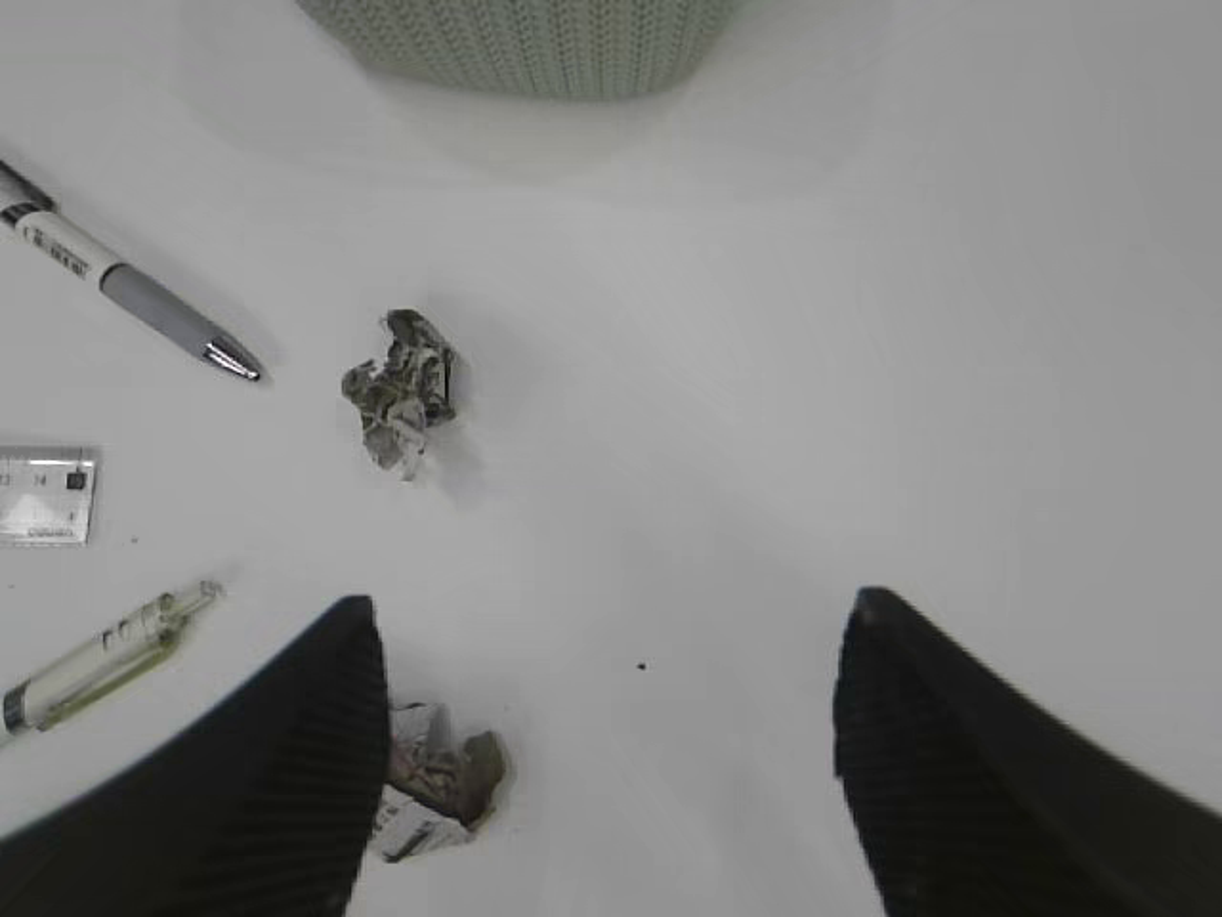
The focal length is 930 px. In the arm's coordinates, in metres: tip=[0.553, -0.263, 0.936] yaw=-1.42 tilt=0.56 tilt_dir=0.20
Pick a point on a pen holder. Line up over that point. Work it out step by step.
Pen holder: at (558, 48)
Spot straight below the gripper: (612, 576)
Offset right in the image ~ -0.013 m
Offset up in the image ~ 0.144 m
Image right, in the arm's axes = (cos(yaw), sin(yaw)) = (cos(-1.42), sin(-1.42)) = (0.150, -0.989)
Image up, in the arm's axes = (-sin(yaw), cos(yaw)) = (0.989, 0.150)
Move = offset right * image right + offset up * image up = -0.013 * (0.150, -0.989) + 0.144 * (0.989, 0.150) = (0.140, 0.034) m
New position = tip + move = (0.553, -0.263) + (0.140, 0.034) = (0.693, -0.229) m
Distance to move = sqrt(0.140**2 + 0.034**2) = 0.144 m
Lined up before the move (within 0.02 m)? 0.144 >= 0.02, so no
